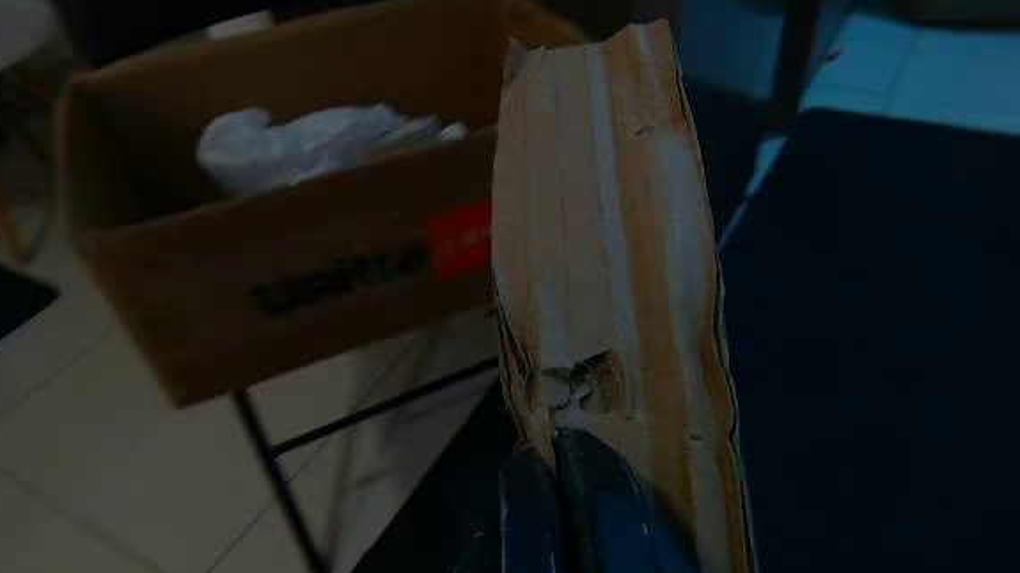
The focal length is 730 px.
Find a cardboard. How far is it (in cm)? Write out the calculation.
Pixel: (602, 238)
Endpoints: (505, 388), (726, 356)
Size in the image = sqrt((726 - 505)^2 + (388 - 356)^2) = 223 px
Physical size: about 3.7 cm
Distance from the camera = focal length * physical size / size in the image = 730 * 3.7 / 223 = 12.1 cm
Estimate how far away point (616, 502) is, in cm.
8.6
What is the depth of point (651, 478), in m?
0.111
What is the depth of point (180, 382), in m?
0.562
